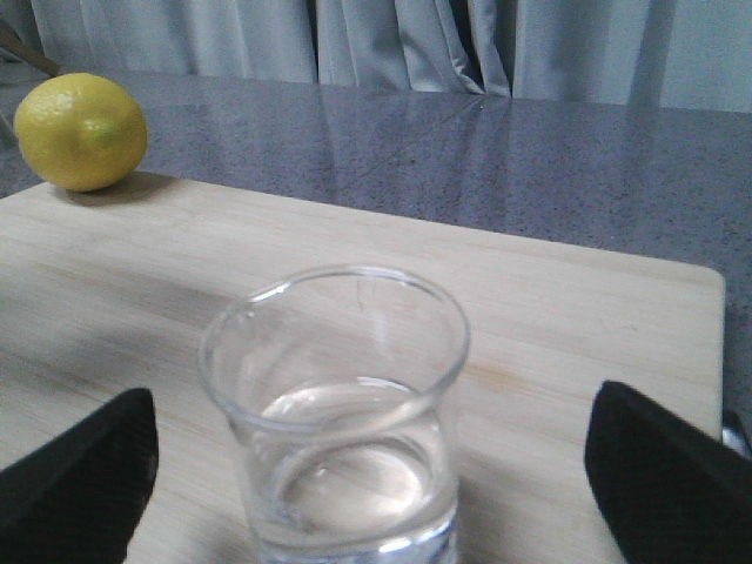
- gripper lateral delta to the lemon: left: 154 mm
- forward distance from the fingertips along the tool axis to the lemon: 212 mm
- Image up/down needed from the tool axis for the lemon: up
